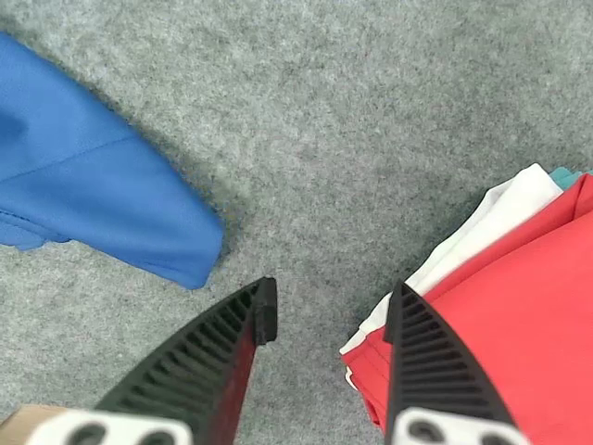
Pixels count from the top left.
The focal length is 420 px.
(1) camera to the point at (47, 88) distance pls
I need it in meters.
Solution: 0.211 m from the camera.
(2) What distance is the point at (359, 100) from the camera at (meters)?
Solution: About 0.253 m.
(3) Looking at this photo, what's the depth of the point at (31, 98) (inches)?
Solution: Looks like 8.3 in.
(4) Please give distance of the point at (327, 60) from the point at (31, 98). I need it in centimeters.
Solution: Roughly 15.9 cm.
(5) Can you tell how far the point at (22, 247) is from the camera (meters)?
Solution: Around 0.243 m.
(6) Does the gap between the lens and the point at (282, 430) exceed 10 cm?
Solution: yes
